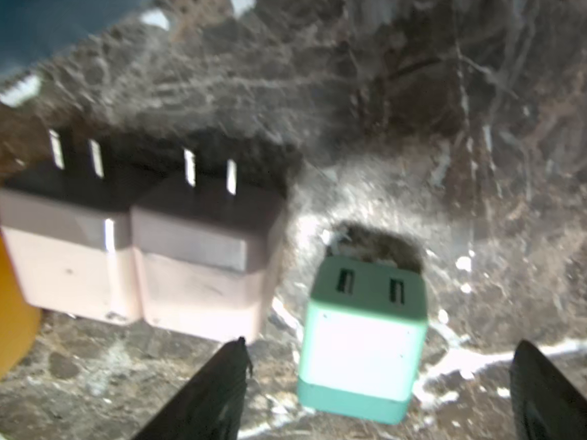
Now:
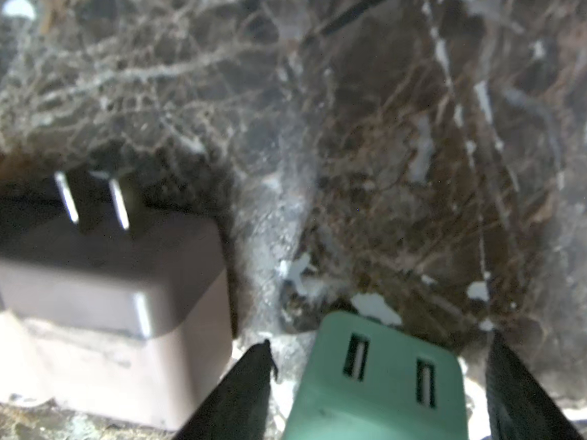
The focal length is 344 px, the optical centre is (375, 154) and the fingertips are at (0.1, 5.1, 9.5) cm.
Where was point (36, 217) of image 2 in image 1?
[144, 179]
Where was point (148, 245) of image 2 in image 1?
[245, 209]
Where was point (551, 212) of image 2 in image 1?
[519, 214]
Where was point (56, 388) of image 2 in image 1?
[149, 310]
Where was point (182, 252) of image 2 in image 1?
[270, 216]
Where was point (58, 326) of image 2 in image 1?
[176, 261]
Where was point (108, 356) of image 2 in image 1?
[209, 285]
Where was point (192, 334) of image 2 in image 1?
[266, 276]
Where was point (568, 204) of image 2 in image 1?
[530, 210]
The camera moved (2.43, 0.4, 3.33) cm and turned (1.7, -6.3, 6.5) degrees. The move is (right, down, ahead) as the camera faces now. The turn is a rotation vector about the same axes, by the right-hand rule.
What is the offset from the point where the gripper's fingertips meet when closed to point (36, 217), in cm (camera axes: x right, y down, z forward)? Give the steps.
Same point in image 1: (144, 179)
Lens distortion: small
With the camera's turn undone = (144, 179) rotated by (-1.7, 6.3, -6.5) degrees = (199, 210)
Shift in x = 199 - 36 = 163 px
Pixels from centre = 199 - 375 = -176 px
Depth = (focal length * move right - pixels from centre * move ahead) / shift = (344 * 2.43 - (-176) * 3.33) / 163 = (835.92 - (-586.08)) / 163 = 1422 / 163 = 8.7 cm
Right of the camera = (x - centre x) * depth / focal length = (36 - 375) * 8.7 / 344 = -8.6 cm
Down from the camera = (y - centre y) * depth / focal length = (217 - 154) * 8.7 / 344 = 1.6 cm
From the fingertips = (right, down, depth) - fingertips = (-8.6, 1.6, 8.7) - (0.1, 5.1, 9.5) = (-8.7, -3.5, -0.8) cm
Between the fingers? no
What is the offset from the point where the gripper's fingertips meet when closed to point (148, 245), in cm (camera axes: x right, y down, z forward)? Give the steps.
Same point in image 1: (245, 209)
Lens distortion: small
With the camera's turn undone = (245, 209) rotated by (-1.7, 6.3, -6.5) degrees = (293, 229)
Shift in x = 293 - 148 = 145 px
Pixels from centre = 293 - 375 = -82 px
Depth = (focal length * move right - pixels from centre * move ahead) / shift = (344 * 2.43 - (-82) * 3.33) / 145 = (835.92 - (-273.06)) / 145 = 1108.98 / 145 = 7.6 cm
Right of the camera = (x - centre x) * depth / focal length = (148 - 375) * 7.6 / 344 = -5.0 cm
Down from the camera = (y - centre y) * depth / focal length = (245 - 154) * 7.6 / 344 = 2.0 cm
From the fingertips = (right, down, depth) - fingertips = (-5.0, 2.0, 7.6) - (0.1, 5.1, 9.5) = (-5.1, -3.1, -1.9) cm
Between the fingers? no
